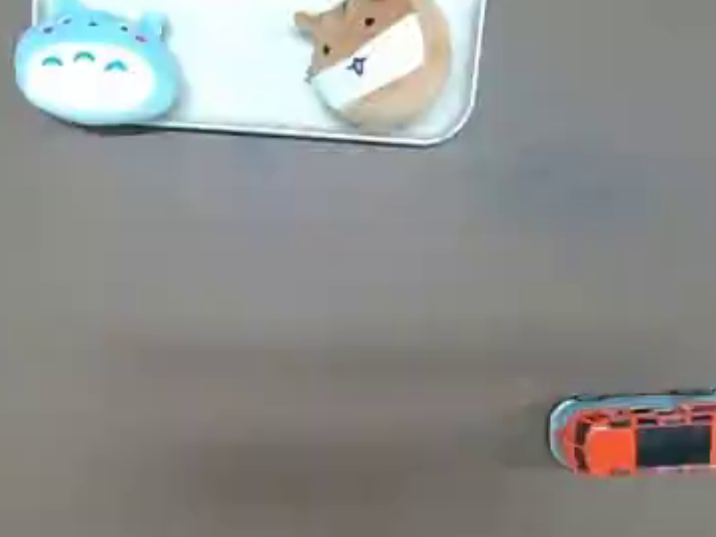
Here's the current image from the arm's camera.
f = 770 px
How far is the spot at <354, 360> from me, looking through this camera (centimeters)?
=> Around 56.5 cm.
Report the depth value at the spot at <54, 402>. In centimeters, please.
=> Around 55.1 cm.
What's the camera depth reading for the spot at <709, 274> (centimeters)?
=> Around 57.8 cm.
